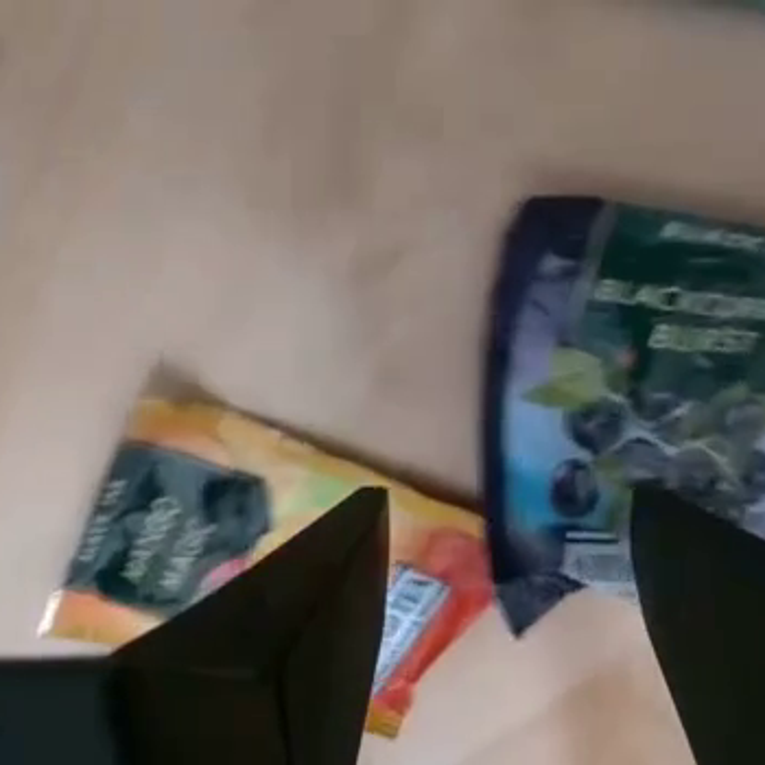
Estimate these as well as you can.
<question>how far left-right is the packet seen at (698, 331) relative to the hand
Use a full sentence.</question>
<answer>The left/right gap between the gripper fingers and the packet seen at (698, 331) measures 26 millimeters to the right.</answer>
